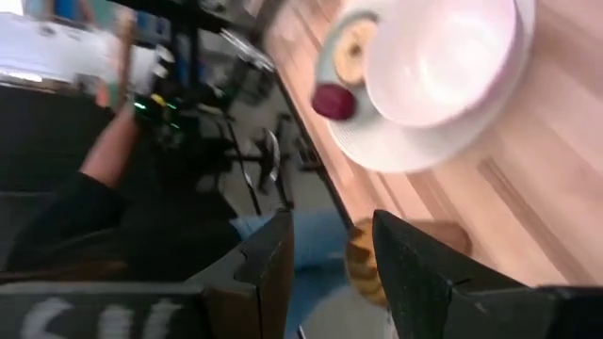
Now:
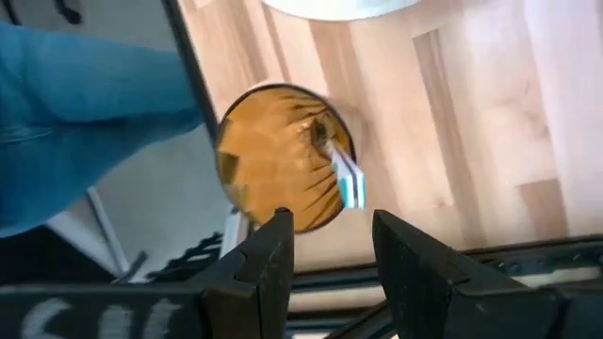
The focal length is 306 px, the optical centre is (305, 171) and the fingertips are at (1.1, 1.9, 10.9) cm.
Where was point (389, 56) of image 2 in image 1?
[465, 184]
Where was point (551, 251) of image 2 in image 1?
out of view
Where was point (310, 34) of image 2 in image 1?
[410, 183]
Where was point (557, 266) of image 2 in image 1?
out of view
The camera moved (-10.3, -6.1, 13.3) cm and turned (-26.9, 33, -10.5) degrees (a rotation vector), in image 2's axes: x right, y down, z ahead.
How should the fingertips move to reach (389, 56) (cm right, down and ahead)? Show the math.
Match in image 1: (465, 184)
Lens distortion: small
Corrected for the turn = (465, 184) rotated by (26.9, -33, 10.5) degrees = (287, 49)
Shift in x = 287 − 389 = -102 px
Pixels from centre = 287 − 305 = -18 px
Depth = (focal length × move right − pixels from centre × move ahead) / shift = (306 × (-10.3) − (-18) × 13.3) / (-102) = (-3151.8 − (-239.4)) / (-102) = -2912.4 / (-102) = 28.6 cm
Right of the camera ≈ 7.9 cm
Down from the camera ≈ -10.9 cm
From the fingertips = (right, down, depth) − fingertips = (7.9, -10.9, 28.6) − (1.1, 1.9, 10.9) = (6.8, -12.8, 17.7) cm
Between the fingers? no
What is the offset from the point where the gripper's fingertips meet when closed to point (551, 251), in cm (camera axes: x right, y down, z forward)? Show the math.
Match in image 1: out of view, so can't triangulate
Depth ≈ 26.2 cm
Right of the camera ≈ 21.4 cm
Down from the camera ≈ 7.0 cm
From the fingertips = (right, down, depth) − fingertips = (21.4, 7.0, 26.2) − (1.1, 1.9, 10.9) = (20.3, 5.1, 15.3) cm
Between the fingers? no
